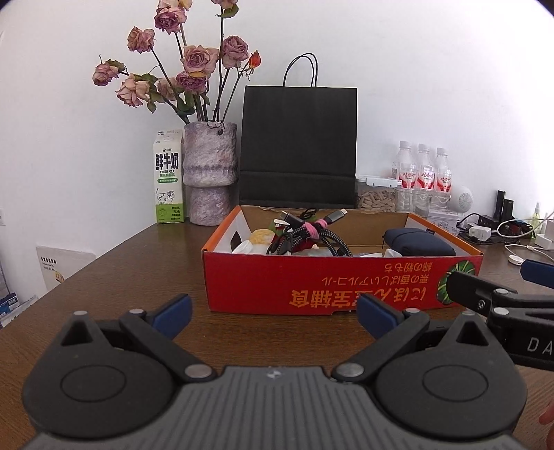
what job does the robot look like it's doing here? It looks like it's picking items from or packing items into an open container on the table.
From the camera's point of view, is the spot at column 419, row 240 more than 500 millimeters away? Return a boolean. False
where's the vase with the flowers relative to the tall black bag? The vase is next to the black bag, on its left.
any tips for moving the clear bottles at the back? Grip one bottle at a time around its body with light force and keep it upright so it doesn't get crushed or tip over.
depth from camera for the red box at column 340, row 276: 244 millimeters.
